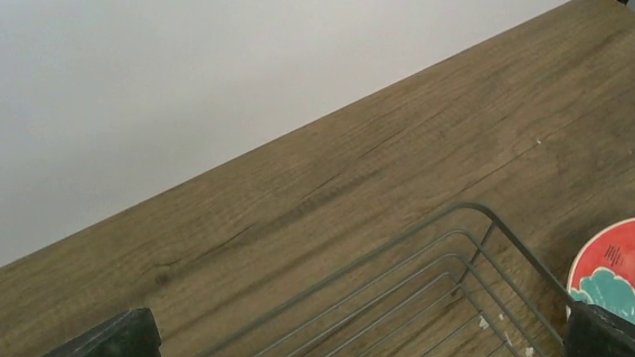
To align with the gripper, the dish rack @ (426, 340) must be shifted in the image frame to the left.
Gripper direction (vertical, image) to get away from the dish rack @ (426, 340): up.
